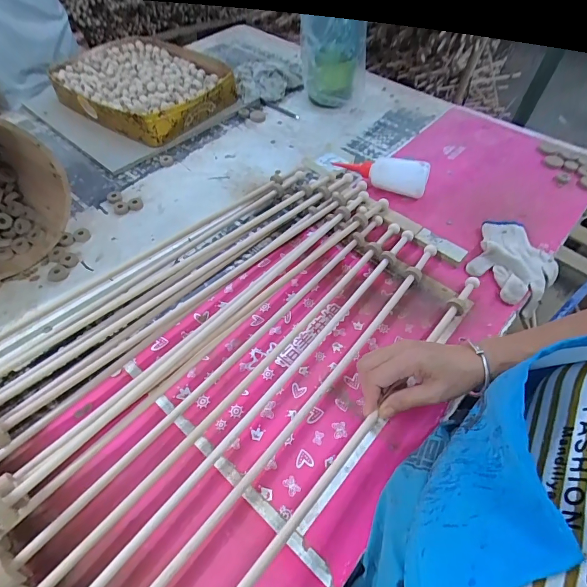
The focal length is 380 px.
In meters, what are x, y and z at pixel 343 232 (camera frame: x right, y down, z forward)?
(0.078, -0.096, 0.589)

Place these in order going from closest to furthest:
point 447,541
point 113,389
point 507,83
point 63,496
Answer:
1. point 447,541
2. point 63,496
3. point 113,389
4. point 507,83

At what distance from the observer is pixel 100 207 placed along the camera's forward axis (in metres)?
0.67

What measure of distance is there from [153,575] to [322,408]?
0.766 feet

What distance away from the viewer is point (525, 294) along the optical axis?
1.792 ft

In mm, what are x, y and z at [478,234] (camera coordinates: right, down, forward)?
(310, -99, 630)

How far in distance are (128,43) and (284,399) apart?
1.01 metres

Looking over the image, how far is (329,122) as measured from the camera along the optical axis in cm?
84.7

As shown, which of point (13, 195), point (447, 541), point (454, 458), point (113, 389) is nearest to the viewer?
point (447, 541)

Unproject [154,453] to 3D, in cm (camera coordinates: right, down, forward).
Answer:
(-15.5, 17.9, 42.1)

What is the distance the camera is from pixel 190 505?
15.39 inches

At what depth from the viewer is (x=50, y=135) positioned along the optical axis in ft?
2.68

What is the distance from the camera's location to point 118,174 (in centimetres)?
72.8

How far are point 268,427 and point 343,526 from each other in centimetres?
12.7

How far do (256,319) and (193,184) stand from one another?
327mm

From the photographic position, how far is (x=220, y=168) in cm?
75.1

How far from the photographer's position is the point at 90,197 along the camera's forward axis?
68.9 cm

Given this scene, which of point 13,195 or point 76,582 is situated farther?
point 13,195

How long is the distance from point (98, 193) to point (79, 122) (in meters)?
0.24

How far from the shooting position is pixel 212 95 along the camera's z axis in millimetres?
816

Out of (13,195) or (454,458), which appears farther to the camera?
(13,195)

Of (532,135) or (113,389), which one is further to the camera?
(532,135)

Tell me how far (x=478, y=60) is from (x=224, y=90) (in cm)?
112.1
